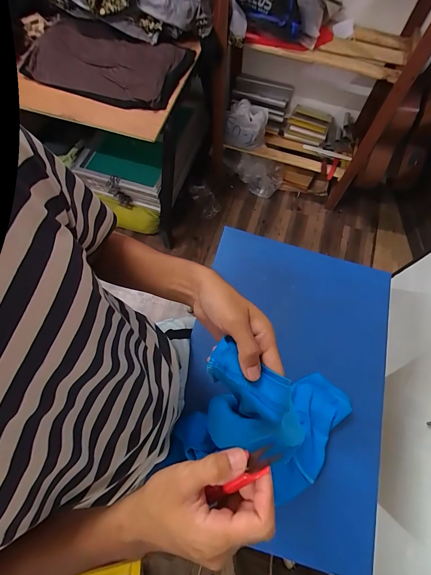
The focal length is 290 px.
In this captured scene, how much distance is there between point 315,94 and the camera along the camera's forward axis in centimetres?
152.7

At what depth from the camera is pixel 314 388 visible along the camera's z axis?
0.67m

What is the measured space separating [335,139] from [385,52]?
0.45 metres

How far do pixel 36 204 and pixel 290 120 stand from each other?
171.9 cm

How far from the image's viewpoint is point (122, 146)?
1.42 m

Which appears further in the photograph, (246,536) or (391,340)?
(391,340)

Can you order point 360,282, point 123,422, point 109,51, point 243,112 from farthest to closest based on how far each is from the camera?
point 243,112
point 109,51
point 360,282
point 123,422

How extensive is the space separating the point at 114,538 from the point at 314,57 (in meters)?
1.55

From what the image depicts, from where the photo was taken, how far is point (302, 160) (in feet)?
5.41

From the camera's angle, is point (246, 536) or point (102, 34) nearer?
point (246, 536)

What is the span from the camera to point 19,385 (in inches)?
8.72

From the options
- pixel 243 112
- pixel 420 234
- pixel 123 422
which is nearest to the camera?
pixel 123 422

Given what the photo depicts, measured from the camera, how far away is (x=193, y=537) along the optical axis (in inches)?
8.37

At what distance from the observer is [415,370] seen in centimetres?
108.9

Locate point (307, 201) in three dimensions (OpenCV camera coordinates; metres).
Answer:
(0.600, -0.558, 1.866)

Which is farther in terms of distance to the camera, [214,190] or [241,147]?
[214,190]

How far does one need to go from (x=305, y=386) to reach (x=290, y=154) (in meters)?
1.42

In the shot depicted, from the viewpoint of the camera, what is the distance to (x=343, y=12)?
4.188 feet

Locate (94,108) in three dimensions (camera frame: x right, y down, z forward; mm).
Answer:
(-436, -640, 1028)

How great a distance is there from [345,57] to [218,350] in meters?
1.43

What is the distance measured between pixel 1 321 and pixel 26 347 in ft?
0.09

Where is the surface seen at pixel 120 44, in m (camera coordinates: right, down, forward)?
(-0.369, -0.945, 1.115)

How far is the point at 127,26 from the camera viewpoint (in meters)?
1.10
